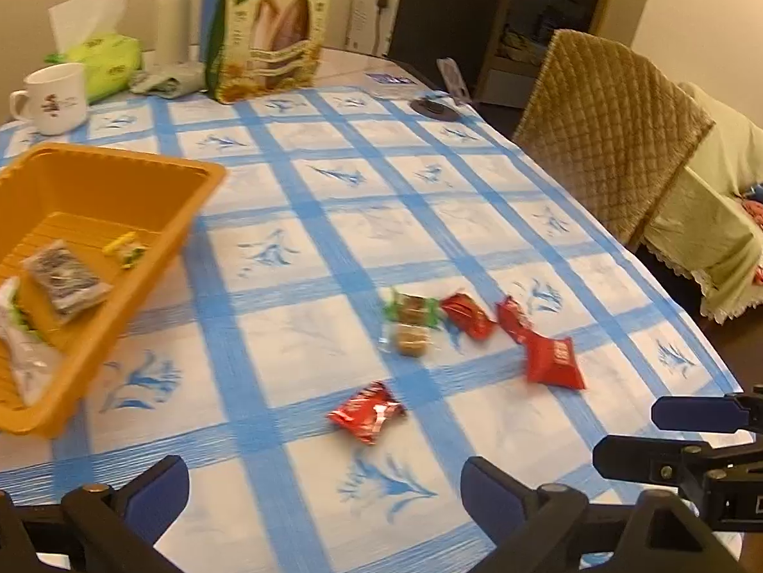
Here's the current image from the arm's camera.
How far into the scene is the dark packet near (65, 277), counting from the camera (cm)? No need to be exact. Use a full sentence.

The depth of the dark packet near (65, 277) is 32cm.

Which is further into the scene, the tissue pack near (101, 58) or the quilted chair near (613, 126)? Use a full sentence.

Depth comparison of the tissue pack near (101, 58) and the quilted chair near (613, 126): the farther is the quilted chair.

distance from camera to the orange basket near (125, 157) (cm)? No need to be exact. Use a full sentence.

Along the camera's viewing axis, the orange basket near (125, 157) is 37cm out.

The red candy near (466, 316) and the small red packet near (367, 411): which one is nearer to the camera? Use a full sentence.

Checking the red candy near (466, 316) against the small red packet near (367, 411), the one with less depth is the small red packet.

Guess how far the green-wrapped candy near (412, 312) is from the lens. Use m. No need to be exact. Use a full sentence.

Along the camera's viewing axis, the green-wrapped candy near (412, 312) is 0.36m out.

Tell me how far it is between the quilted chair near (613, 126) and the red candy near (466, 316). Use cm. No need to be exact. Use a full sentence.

The quilted chair near (613, 126) and the red candy near (466, 316) sit about 81cm from each other.

